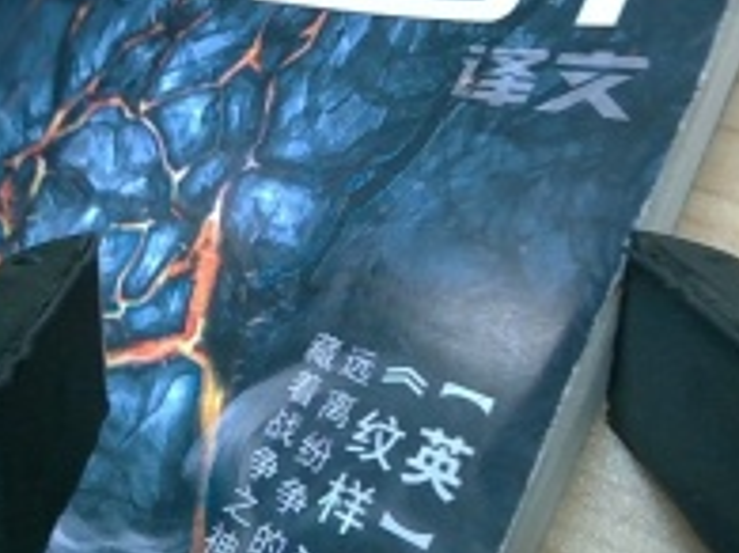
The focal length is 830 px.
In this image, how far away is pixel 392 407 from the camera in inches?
4.29

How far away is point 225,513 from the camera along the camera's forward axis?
11.1 centimetres

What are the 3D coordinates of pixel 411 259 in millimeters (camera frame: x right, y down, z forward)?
(6, -3, 118)

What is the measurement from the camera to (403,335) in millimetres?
113

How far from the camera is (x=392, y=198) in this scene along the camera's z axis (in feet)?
0.407

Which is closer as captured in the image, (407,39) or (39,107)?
(407,39)

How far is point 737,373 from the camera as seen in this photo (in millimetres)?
75

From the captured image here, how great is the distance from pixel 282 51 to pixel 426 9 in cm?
2.8

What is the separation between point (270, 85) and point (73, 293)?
0.237ft

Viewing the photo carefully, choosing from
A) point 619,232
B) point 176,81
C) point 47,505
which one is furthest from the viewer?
point 176,81

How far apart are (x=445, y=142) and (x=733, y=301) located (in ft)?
0.182

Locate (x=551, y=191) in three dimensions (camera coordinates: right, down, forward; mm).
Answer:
(24, -12, 113)

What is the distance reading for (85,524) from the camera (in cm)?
11.8

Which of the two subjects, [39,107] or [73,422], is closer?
[73,422]

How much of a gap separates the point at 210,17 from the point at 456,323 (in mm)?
89

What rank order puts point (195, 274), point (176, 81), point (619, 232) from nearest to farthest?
point (619, 232) < point (195, 274) < point (176, 81)

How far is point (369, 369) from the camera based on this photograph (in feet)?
0.370

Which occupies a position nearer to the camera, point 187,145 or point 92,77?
point 187,145

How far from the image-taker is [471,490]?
0.100 metres

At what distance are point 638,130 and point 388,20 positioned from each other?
50 millimetres

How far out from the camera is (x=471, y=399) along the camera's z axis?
0.105 meters

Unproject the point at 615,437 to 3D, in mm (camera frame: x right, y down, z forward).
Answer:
(31, 21, 110)

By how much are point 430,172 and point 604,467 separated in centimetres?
4.7
